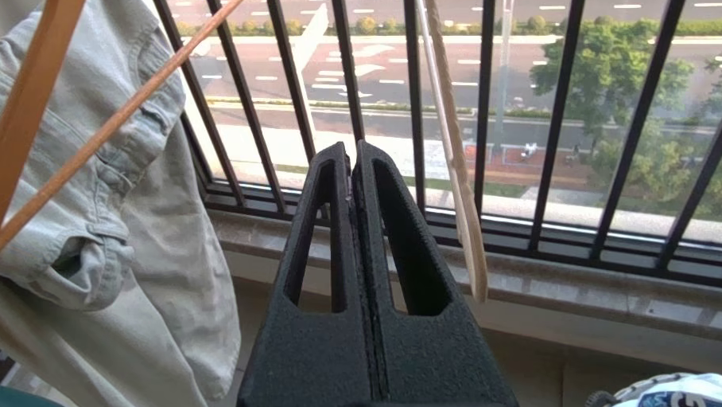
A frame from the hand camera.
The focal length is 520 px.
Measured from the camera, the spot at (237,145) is 134.5 cm away.
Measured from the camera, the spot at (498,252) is 129.8 cm away.
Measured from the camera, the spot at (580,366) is 142.1 cm away.
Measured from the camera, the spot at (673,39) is 84.1 cm away.
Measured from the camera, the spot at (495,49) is 92.9 cm away.
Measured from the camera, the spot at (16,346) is 49.4 cm away.
